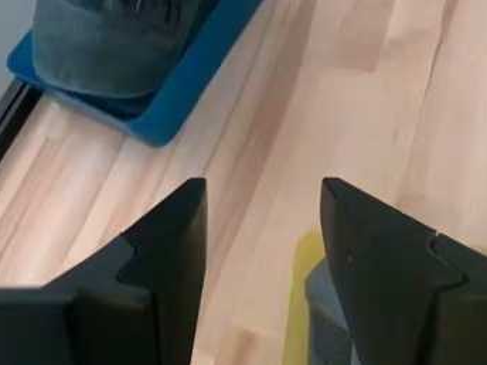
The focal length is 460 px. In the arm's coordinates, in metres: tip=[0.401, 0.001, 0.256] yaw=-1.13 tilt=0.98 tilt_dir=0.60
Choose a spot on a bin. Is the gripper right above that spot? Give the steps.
Bin: at (191, 75)
Where the gripper would land: (327, 358)
Offset right in the picture ≈ -0.091 m
Offset up in the picture ≈ 0.231 m
Picture right, in the arm's axes = (cos(yaw), sin(yaw)) = (cos(-1.13), sin(-1.13)) = (0.427, -0.904)
Picture up, in the arm's axes = (-sin(yaw), cos(yaw)) = (0.904, 0.427)
Move = offset right * picture right + offset up * picture up = -0.091 * (0.427, -0.904) + 0.231 * (0.904, 0.427) = (0.170, 0.181) m
New position = tip + move = (0.401, 0.001) + (0.170, 0.181) = (0.571, 0.182) m
Distance to move = sqrt(0.170^2 + 0.181^2) = 0.248 m
Lined up (within 0.02 m)? 0.248 >= 0.02, so no
